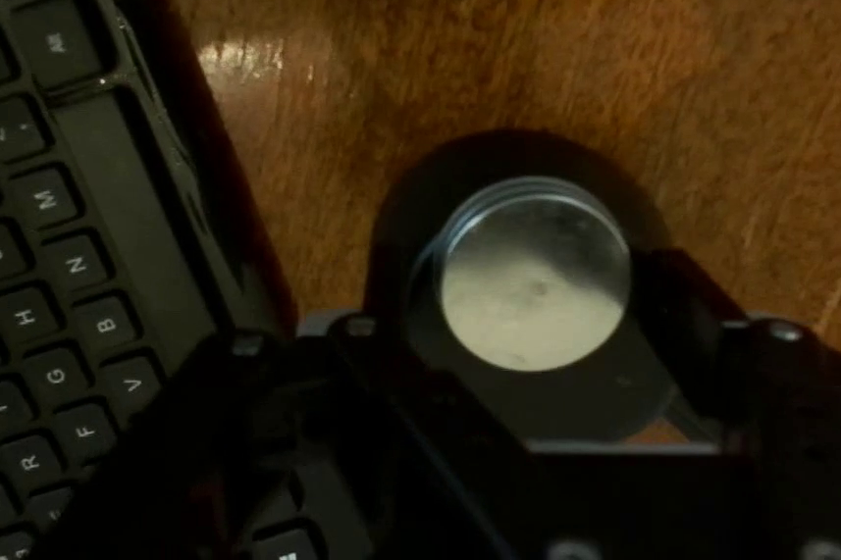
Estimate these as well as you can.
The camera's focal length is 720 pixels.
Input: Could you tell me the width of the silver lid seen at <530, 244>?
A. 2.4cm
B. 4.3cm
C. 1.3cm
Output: B. 4.3cm
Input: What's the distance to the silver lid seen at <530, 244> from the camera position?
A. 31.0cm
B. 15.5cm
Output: B. 15.5cm
